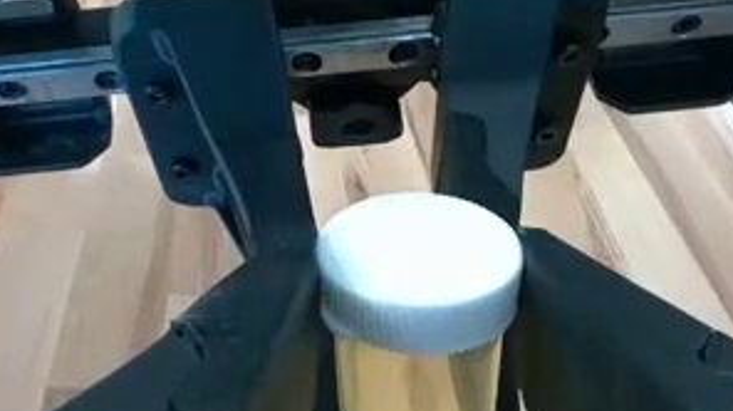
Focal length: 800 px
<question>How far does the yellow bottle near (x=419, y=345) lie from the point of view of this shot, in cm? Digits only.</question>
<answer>9.7</answer>
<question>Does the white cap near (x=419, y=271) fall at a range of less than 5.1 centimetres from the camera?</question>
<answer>No.</answer>
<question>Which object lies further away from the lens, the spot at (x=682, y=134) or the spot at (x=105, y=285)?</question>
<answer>spot at (x=682, y=134)</answer>
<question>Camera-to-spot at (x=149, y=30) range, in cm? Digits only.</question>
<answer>14.8</answer>
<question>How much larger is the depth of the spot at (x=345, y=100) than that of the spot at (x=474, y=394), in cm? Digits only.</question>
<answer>8.2</answer>
